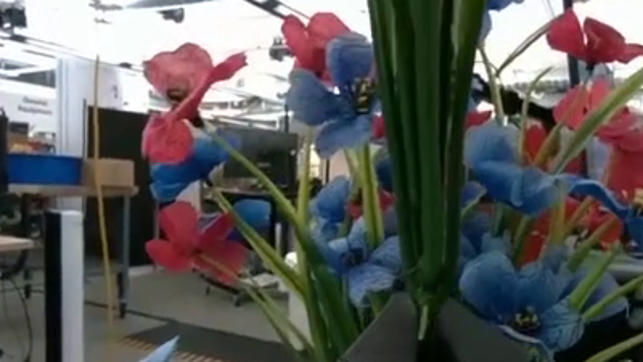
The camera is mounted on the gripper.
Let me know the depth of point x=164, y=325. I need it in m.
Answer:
Estimated at 3.692 m.
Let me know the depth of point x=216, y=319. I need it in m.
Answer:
Estimated at 3.794 m.
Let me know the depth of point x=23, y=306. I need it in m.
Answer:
Estimated at 3.805 m.
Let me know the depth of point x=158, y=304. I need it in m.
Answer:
Estimated at 4.163 m.
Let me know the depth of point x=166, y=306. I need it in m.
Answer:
Estimated at 4.113 m.
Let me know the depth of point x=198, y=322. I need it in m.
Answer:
Estimated at 3.746 m.
